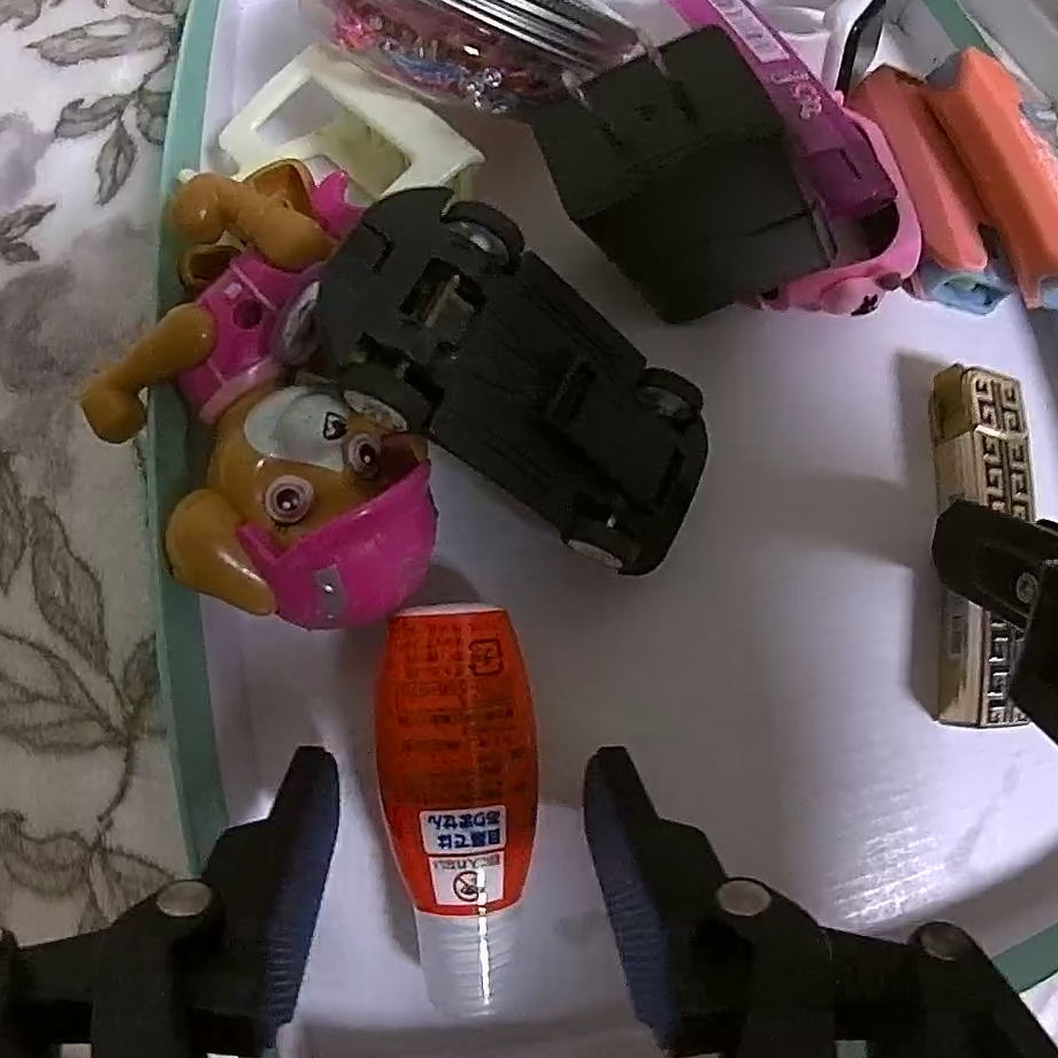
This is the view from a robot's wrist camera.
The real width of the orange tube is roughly one inch.
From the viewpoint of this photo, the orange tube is four inches away.
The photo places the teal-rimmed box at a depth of four inches.
